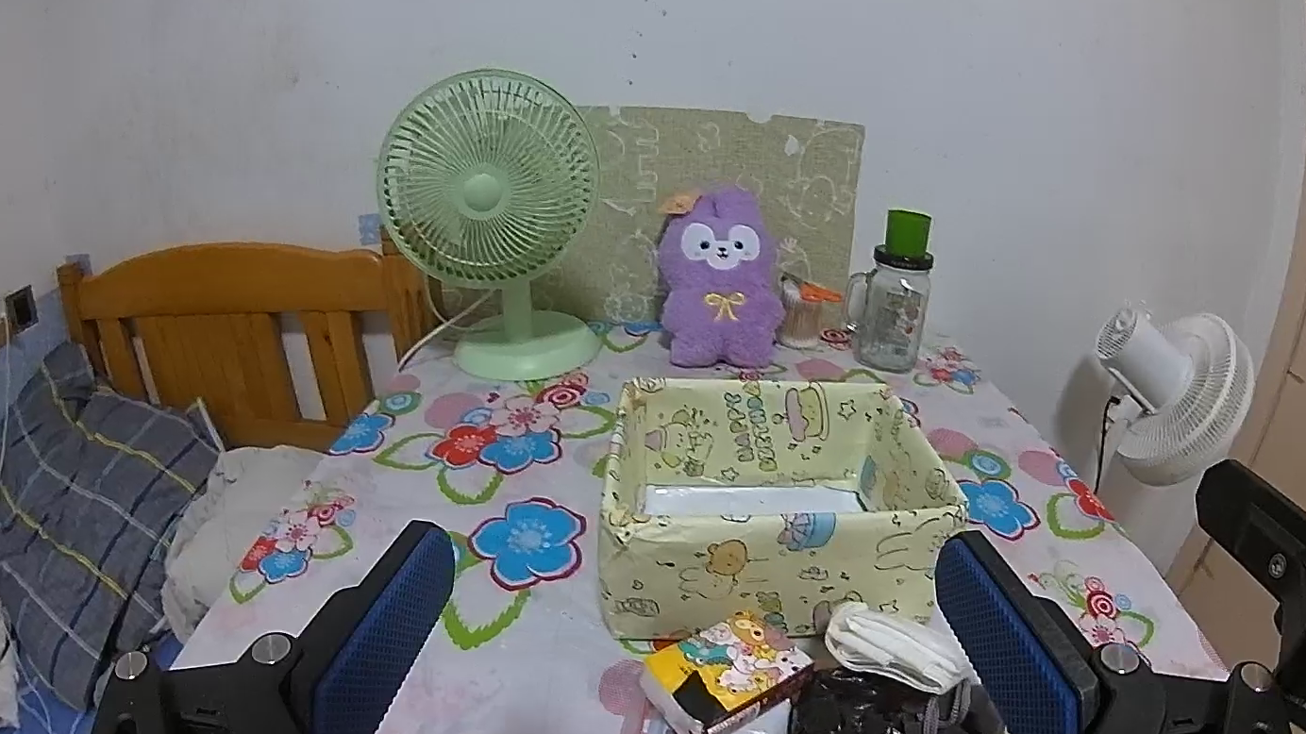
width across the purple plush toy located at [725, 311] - 12 cm.
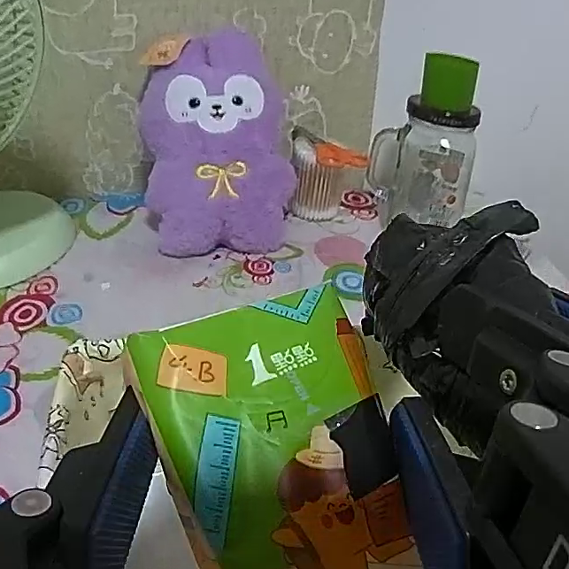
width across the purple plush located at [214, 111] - 12 cm.
